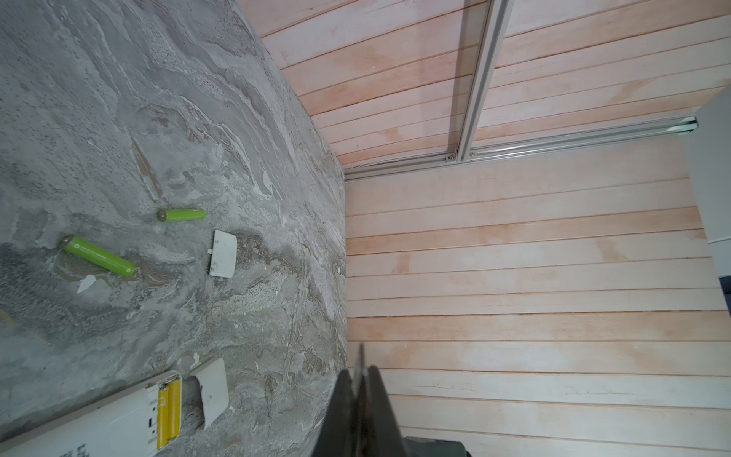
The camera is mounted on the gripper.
Length of the straight line joining the surface at (x=247, y=37) and the surface at (x=354, y=168)? Use a full sentence. The distance of the surface at (x=247, y=37) from the surface at (x=354, y=168) is about 20.4 in.
Of the surface at (x=168, y=23) and the surface at (x=383, y=283), which has the smaller depth? Use a full sentence. Between the surface at (x=168, y=23) and the surface at (x=383, y=283), the one more in the foreground is the surface at (x=168, y=23).
Give the depth of the surface at (x=576, y=221) relative to the camera. Use a full sentence. From the viewpoint of this photo, the surface at (x=576, y=221) is 28.1 in away.
does the surface at (x=354, y=168) sit further than 20 in away from the lens yes
